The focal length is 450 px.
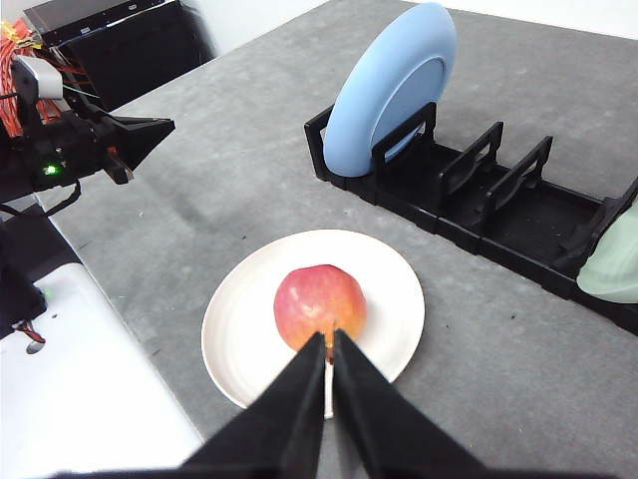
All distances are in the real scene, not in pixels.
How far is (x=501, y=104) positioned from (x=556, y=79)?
0.094 metres

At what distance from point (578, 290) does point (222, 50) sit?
5.202 ft

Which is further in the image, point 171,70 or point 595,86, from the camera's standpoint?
point 171,70

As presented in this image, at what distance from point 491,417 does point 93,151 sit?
42.7 cm

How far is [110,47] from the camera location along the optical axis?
4.928 ft

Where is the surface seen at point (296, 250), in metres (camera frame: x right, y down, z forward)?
(-0.033, 0.014, 0.474)

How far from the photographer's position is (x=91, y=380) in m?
0.425

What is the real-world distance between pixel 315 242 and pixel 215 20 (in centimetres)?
138.4

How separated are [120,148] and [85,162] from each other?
36 mm

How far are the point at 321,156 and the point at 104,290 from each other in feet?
0.957

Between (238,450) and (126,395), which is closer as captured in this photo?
(238,450)

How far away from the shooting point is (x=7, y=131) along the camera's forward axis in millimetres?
399

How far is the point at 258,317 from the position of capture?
0.433 m

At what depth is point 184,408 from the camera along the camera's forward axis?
0.387 meters

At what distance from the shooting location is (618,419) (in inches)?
12.65

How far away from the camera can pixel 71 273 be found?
0.535m

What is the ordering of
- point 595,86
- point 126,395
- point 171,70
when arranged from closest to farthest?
point 126,395 → point 595,86 → point 171,70

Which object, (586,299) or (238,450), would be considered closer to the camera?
(238,450)

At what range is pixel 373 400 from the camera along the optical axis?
8.5 cm

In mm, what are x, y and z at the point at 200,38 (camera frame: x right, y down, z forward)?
(-477, -752, 1707)

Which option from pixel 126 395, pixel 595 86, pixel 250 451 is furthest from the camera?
pixel 595 86

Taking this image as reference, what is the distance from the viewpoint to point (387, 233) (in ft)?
1.612

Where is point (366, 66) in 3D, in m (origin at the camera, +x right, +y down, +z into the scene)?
(0.034, -0.151, 0.398)
